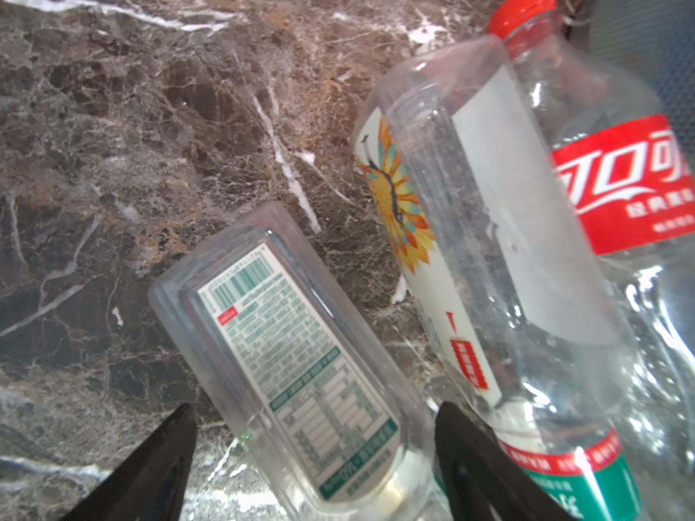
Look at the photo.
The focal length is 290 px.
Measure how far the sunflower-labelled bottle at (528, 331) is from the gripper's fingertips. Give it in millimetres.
78 millimetres
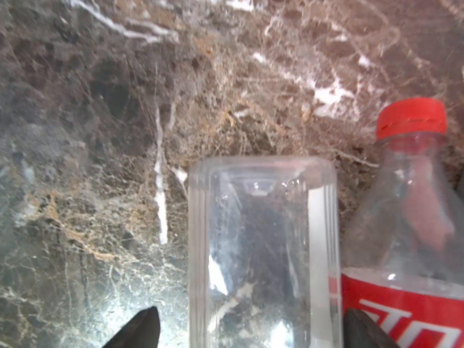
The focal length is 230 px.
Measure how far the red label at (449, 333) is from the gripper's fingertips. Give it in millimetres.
72 millimetres
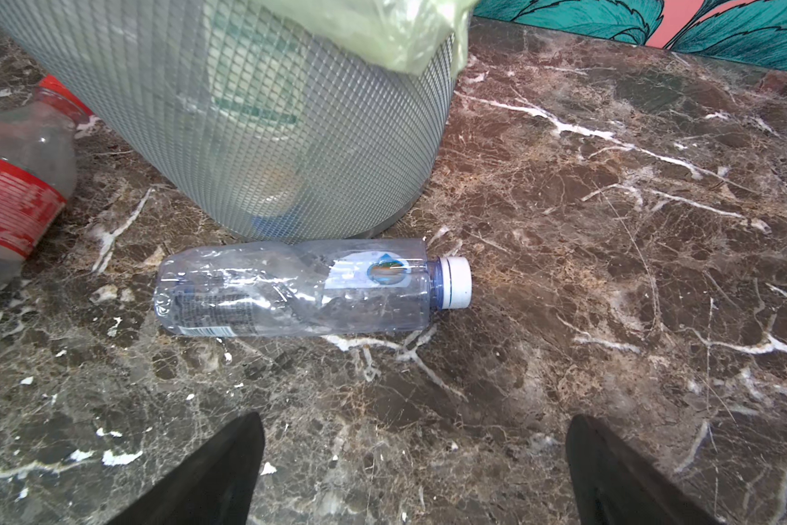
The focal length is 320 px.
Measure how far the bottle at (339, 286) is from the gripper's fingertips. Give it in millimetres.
98 millimetres
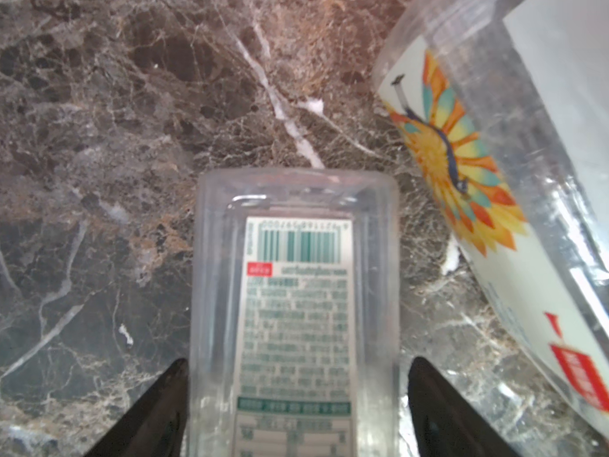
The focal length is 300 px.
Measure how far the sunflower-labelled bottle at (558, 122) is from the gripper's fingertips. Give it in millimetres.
95 millimetres
